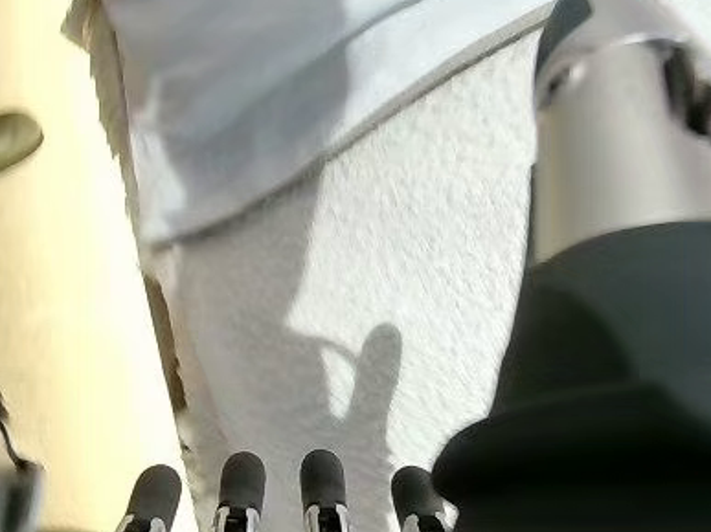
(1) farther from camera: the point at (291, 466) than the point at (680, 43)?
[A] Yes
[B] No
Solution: [A]
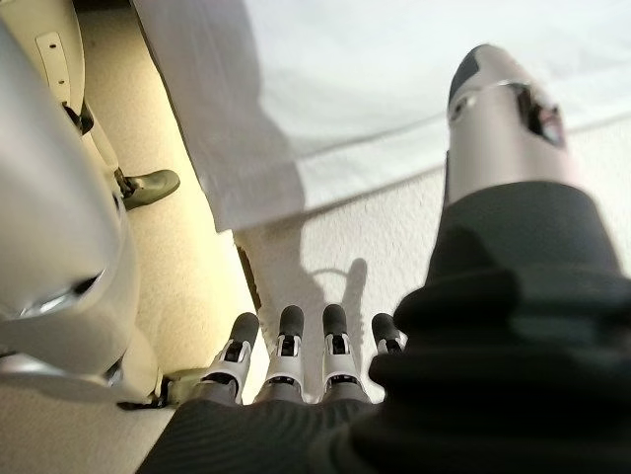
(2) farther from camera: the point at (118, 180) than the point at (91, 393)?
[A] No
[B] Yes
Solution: [B]
